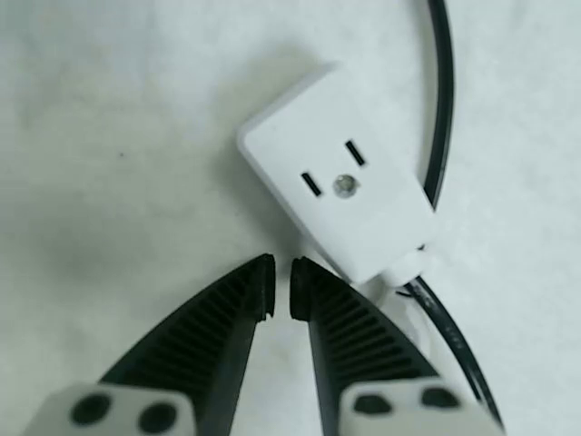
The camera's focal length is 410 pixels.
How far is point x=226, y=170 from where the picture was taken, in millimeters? approx. 129 mm
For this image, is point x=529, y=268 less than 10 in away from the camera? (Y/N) Y
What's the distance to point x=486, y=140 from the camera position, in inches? approx. 4.9 in
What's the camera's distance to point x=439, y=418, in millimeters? approx. 72 mm
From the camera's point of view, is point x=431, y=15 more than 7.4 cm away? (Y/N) Y
